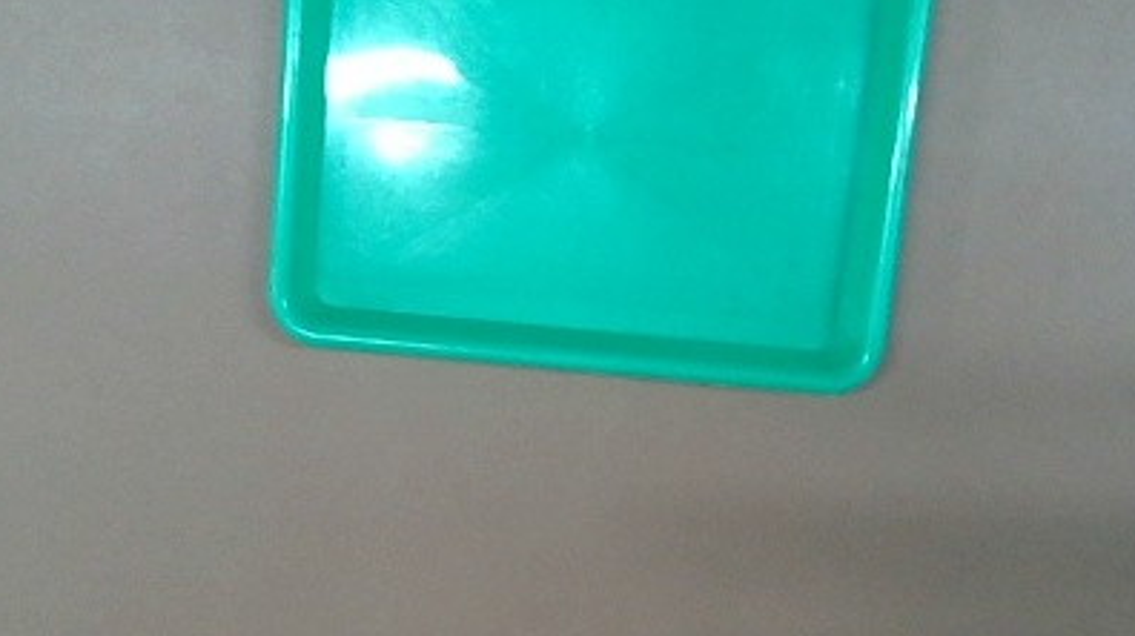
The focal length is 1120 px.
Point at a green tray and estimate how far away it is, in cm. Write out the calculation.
Location: (600, 127)
Endpoints: (282, 104), (908, 155)
Size in pixels = √((908 - 282)² + (155 - 104)²) = 628 px
Real size ≈ 33.6 cm
Distance = focal length × real size / size in pixels = 1120 × 33.6 / 628 = 59.9 cm
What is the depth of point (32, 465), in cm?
65.4
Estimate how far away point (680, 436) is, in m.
0.64
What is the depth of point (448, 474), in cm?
64.6
